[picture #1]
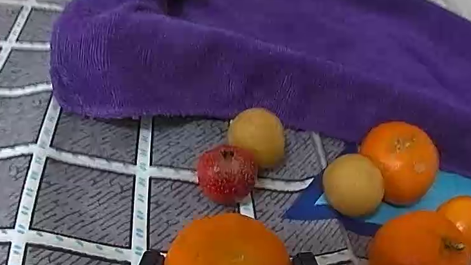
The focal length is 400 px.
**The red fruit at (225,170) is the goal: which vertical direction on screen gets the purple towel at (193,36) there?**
Down

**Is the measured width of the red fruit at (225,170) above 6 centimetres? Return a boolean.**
False

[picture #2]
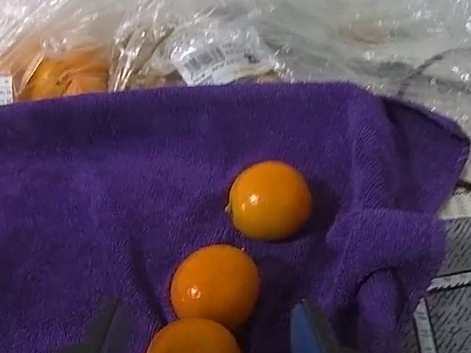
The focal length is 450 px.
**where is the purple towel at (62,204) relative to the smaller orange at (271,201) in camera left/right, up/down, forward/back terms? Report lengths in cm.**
10.5 centimetres to the left, 0.3 centimetres down, 5.9 centimetres forward

